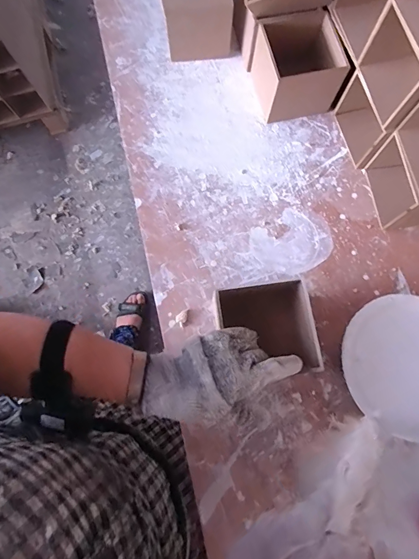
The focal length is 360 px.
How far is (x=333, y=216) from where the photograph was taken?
57.4 centimetres

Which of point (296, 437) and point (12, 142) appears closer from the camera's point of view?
point (296, 437)

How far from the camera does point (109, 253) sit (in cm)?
128.2

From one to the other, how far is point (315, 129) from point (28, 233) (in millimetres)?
1112

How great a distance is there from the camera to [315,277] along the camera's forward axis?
0.56 metres

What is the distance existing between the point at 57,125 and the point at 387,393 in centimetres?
139.6

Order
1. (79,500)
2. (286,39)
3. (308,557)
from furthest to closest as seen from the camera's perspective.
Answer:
(286,39) → (308,557) → (79,500)

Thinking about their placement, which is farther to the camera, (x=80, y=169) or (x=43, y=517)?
(x=80, y=169)

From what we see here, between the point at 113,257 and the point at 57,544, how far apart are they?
1.11 metres

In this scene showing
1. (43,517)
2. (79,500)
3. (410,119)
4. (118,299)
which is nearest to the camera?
(43,517)

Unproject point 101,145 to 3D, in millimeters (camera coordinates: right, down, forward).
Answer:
(-425, -533, 1363)

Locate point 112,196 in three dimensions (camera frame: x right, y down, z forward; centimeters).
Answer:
(-37.0, -31.9, 133.3)

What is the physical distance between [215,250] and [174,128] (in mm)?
230

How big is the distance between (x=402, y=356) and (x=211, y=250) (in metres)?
0.30

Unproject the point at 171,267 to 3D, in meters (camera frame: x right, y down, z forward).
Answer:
(-0.059, -0.022, 0.556)

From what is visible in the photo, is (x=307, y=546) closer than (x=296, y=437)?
Yes

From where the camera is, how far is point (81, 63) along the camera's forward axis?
139.4 cm

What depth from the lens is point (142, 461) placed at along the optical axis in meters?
0.42

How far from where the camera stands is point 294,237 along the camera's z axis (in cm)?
56.6

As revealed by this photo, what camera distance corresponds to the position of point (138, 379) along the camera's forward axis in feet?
1.18

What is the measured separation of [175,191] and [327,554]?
469mm

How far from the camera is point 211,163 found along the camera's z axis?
583 millimetres

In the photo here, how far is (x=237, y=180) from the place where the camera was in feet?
1.91
